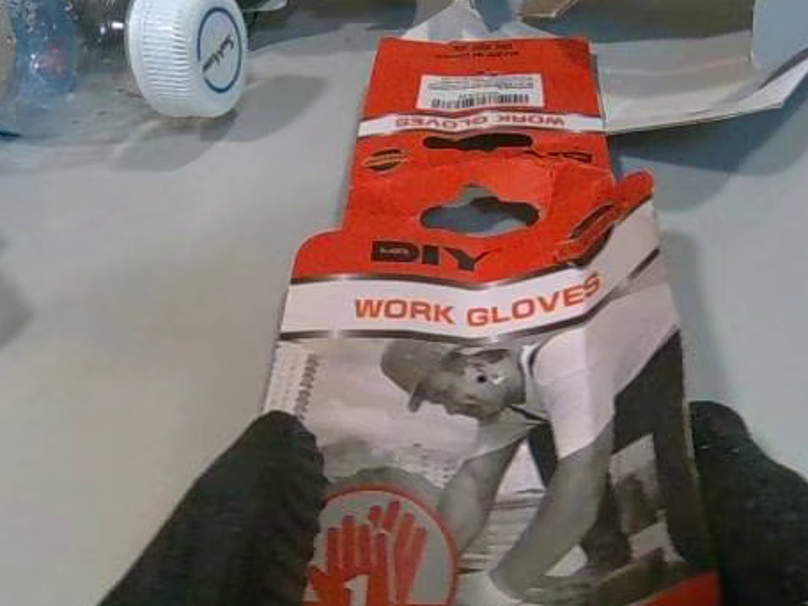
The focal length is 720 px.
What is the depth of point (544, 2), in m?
0.176
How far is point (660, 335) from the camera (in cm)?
10.1
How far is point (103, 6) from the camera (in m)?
0.177
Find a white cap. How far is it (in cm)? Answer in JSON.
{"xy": [192, 46], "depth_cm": 15.7}
